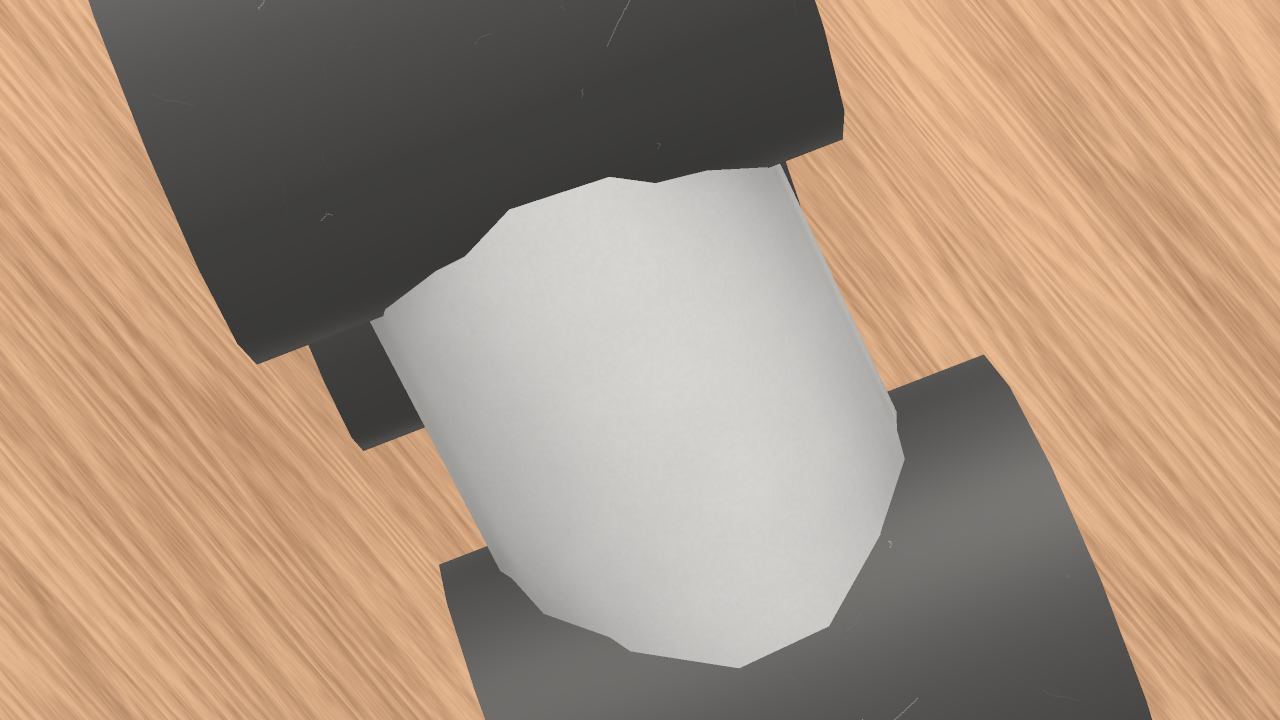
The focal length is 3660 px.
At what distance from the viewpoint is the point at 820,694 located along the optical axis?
58.0 centimetres

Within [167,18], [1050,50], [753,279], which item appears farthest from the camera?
[1050,50]

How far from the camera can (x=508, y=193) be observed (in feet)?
1.81

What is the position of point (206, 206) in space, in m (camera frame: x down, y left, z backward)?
(-0.023, 0.064, -0.537)

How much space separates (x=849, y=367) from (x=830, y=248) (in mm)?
323

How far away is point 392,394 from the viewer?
725mm

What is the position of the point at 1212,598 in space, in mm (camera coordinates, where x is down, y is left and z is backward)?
(60, -144, -920)

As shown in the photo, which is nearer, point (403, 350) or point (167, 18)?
point (167, 18)

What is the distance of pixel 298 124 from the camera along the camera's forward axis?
0.53 meters

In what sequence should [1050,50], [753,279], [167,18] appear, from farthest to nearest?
1. [1050,50]
2. [753,279]
3. [167,18]

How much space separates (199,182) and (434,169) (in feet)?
0.11

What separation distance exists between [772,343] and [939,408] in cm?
4.4

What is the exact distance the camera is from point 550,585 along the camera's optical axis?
1.933 feet

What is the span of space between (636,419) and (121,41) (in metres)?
0.10

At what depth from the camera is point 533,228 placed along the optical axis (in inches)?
21.86

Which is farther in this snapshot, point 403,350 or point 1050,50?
point 1050,50

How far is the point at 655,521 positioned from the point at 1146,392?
364 millimetres

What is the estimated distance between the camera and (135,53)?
1.742 feet

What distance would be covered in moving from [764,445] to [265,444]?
0.35 m

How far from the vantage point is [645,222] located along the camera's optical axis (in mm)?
559

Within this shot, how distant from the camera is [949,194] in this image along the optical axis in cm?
91.1

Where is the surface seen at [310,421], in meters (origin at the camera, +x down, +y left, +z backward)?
(0.015, 0.082, -0.907)
